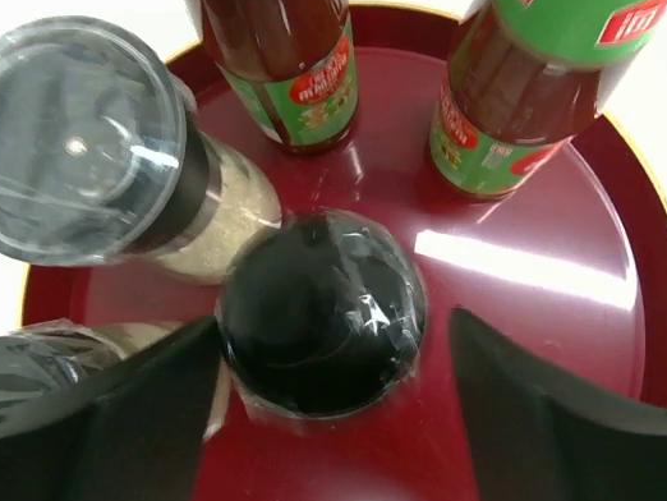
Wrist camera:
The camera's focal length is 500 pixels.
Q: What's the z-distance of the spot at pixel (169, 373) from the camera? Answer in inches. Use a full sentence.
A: The photo places the spot at pixel (169, 373) at a depth of 4.4 in.
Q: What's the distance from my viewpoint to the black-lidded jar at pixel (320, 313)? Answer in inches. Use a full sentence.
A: The black-lidded jar at pixel (320, 313) is at a depth of 5.1 in.
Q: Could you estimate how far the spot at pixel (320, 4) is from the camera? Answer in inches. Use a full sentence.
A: In this image, the depth of the spot at pixel (320, 4) is roughly 5.8 in.
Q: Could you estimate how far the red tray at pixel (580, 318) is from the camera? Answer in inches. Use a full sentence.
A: Measured from the camera, the red tray at pixel (580, 318) is 9.1 in away.
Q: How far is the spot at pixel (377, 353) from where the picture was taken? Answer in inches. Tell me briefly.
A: The depth of the spot at pixel (377, 353) is 5.1 in.
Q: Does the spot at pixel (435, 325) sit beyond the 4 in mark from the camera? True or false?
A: True
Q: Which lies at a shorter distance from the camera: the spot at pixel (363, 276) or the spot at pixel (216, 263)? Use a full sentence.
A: Of the spot at pixel (363, 276) and the spot at pixel (216, 263), nearest the camera position is the spot at pixel (363, 276).
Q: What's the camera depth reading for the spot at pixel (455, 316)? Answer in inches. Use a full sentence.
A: From the viewpoint of this photo, the spot at pixel (455, 316) is 5.7 in away.
